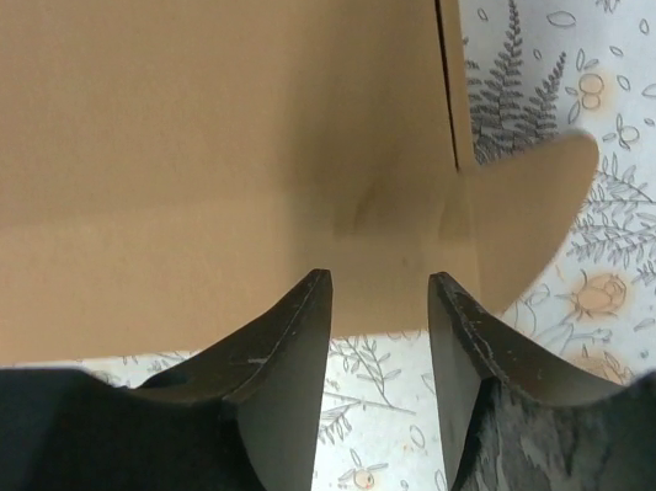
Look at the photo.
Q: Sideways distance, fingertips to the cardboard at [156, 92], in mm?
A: Compared with the fingertips, the cardboard sits off to the side by 64 millimetres left.
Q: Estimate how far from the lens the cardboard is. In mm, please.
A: From where the picture was taken, the cardboard is about 153 millimetres away.
